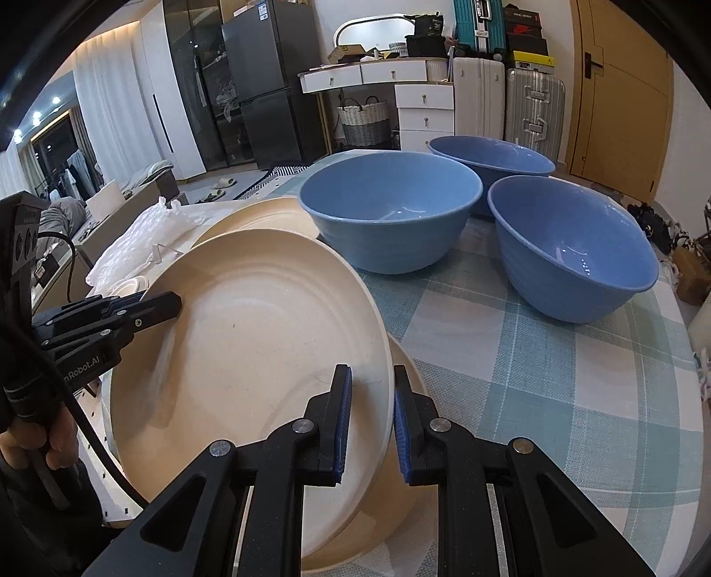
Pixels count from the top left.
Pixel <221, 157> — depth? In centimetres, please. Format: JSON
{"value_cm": 229.6}

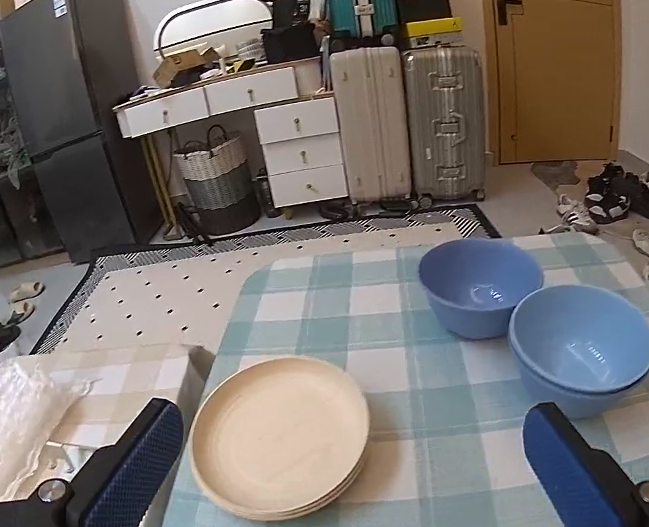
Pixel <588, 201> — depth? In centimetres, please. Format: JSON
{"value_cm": 198.3}

